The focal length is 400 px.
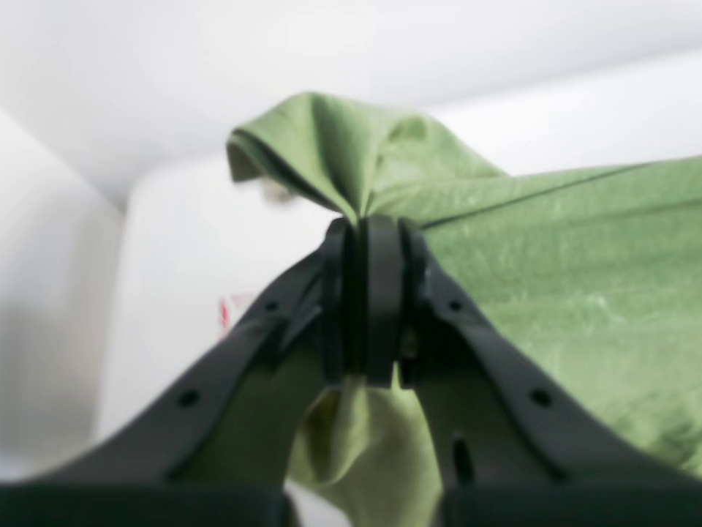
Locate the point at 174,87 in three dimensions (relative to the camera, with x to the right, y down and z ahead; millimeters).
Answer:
(-223, -223, 515)

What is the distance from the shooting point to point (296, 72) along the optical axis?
51.3 centimetres

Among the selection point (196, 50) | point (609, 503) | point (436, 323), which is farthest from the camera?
point (196, 50)

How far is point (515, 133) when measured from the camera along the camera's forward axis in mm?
511

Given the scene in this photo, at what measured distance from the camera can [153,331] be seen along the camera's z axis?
492mm

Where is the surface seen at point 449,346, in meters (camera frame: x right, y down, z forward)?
(0.020, 0.017, 0.081)

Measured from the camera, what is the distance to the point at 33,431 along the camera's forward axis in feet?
1.713

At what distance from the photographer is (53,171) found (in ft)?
1.908

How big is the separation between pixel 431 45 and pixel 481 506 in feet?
1.821

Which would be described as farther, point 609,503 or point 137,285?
point 137,285

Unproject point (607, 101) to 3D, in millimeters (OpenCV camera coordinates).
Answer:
(335, -211, 502)

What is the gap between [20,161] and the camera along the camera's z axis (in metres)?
0.539

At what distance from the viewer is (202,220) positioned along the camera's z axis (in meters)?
0.560

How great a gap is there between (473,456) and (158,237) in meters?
0.575

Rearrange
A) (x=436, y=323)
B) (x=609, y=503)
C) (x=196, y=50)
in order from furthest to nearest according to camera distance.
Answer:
(x=196, y=50) > (x=436, y=323) > (x=609, y=503)

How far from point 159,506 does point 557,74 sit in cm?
65.6

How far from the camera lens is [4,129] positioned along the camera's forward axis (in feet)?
1.724

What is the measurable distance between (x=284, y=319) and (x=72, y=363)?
0.634 meters

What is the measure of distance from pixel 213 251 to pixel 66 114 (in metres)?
0.260

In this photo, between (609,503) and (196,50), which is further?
(196,50)

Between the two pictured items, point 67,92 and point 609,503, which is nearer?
point 609,503

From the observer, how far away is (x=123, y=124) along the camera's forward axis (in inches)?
21.80

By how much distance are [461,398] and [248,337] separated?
0.140 ft
